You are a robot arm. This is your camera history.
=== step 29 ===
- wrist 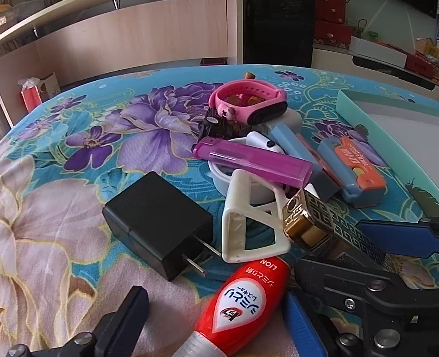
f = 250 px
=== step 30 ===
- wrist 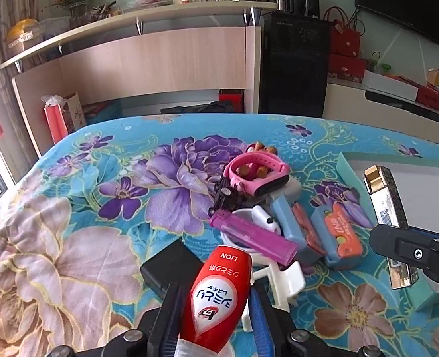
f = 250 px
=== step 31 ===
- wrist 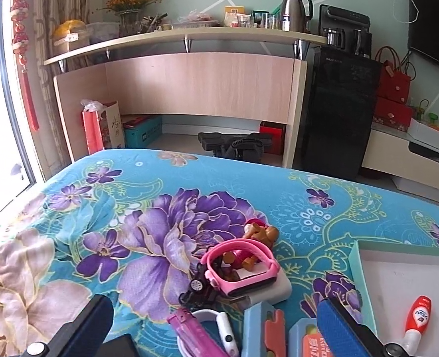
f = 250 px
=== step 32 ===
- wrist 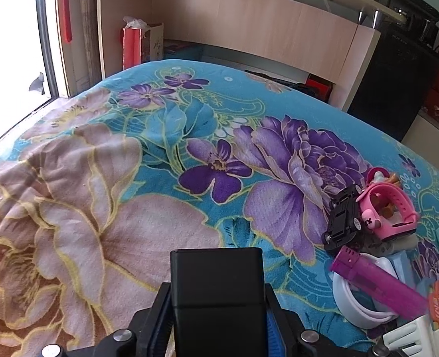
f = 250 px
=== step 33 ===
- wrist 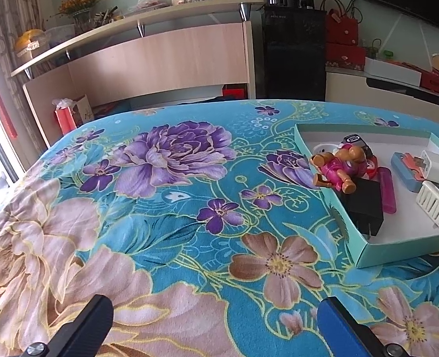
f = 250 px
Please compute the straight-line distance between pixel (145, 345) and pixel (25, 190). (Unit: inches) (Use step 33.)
13.1 inches.
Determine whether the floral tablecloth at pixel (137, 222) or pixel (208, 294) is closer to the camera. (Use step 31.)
Pixel (208, 294).
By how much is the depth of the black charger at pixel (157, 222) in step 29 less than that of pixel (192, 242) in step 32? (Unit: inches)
1.7 inches.
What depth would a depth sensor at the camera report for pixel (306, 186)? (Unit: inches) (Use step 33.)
10.7 inches.
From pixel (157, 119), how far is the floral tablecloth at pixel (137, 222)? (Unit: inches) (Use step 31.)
59.7 inches.
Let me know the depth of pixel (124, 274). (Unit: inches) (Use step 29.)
4.8 inches.
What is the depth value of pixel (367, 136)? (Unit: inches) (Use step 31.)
43.9 inches.
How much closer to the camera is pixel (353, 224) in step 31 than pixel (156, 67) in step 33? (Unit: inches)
43.9 inches.
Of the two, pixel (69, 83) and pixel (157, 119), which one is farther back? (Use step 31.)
Pixel (157, 119).
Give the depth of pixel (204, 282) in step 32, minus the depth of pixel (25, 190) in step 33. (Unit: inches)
-8.5 inches.
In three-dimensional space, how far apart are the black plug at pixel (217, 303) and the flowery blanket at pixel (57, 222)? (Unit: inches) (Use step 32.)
5.4 inches.
